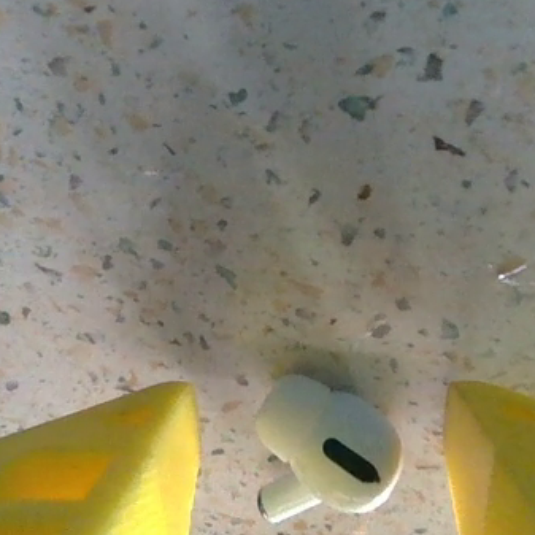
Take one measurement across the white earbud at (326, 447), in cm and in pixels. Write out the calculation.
Physical span ≈ 2.0 cm
Edge pixels: (271, 449), (401, 446)
Apparent span = √((401 - 271)² + (449 - 446)²) = 130 px
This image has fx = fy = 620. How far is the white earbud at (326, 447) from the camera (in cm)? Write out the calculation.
Depth = focal length × physical span / apparent span = 620 × 2.0 / 130 = 9.5 cm
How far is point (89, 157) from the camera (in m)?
0.085
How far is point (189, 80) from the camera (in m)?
0.077
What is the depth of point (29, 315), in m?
0.101
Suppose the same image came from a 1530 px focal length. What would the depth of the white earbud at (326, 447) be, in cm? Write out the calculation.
Depth = focal length × physical span / apparent span = 1530 × 2.0 / 130 = 23.5 cm
